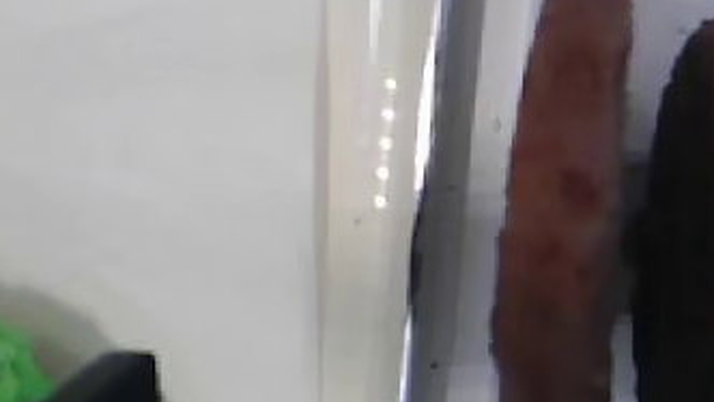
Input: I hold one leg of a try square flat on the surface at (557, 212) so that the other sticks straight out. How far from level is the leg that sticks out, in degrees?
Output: 66
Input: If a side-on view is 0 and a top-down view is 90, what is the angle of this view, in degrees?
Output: 81
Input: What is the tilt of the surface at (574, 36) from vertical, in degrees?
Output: 33
